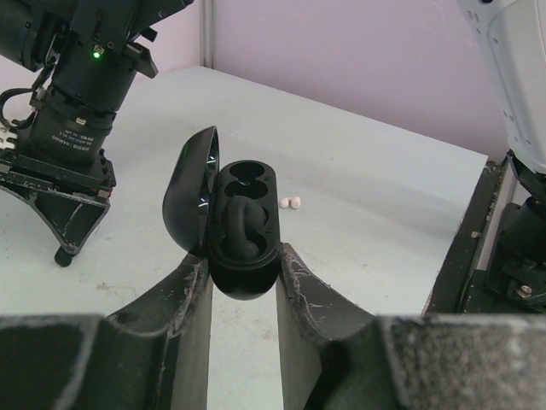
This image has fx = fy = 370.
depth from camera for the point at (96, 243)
About 15.8 inches
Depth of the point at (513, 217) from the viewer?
About 17.9 inches
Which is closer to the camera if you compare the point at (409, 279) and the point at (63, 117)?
The point at (63, 117)
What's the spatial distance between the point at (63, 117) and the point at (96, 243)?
About 6.5 inches
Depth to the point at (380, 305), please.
About 14.8 inches
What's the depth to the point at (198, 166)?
About 5.0 inches
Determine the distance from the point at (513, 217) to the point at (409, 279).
About 6.3 inches
